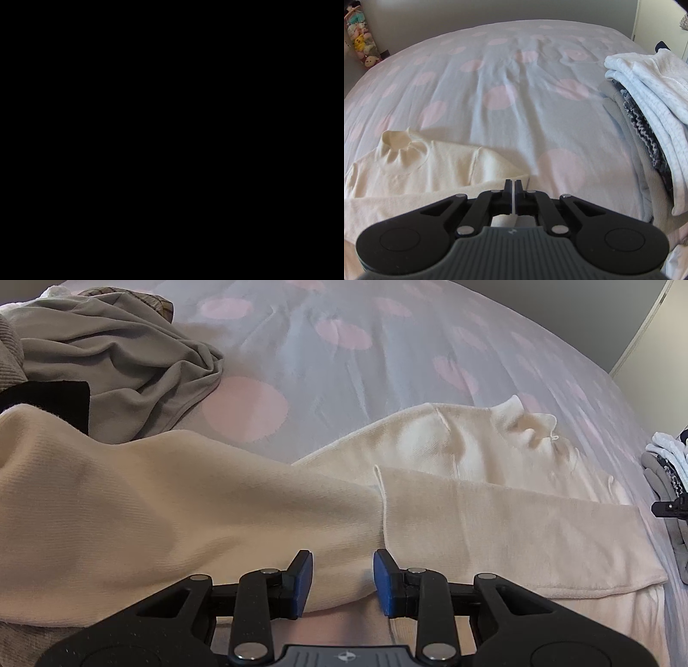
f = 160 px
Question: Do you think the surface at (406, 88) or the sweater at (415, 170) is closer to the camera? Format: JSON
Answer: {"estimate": "sweater at (415, 170)"}

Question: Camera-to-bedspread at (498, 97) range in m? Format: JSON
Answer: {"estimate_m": 0.306}

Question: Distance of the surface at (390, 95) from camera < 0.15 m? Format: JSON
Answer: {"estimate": false}

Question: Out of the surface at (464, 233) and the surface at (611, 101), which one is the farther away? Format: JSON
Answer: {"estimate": "surface at (611, 101)"}

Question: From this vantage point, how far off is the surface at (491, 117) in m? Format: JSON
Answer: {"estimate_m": 0.278}

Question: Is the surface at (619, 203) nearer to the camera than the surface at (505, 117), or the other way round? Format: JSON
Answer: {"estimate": "surface at (619, 203)"}

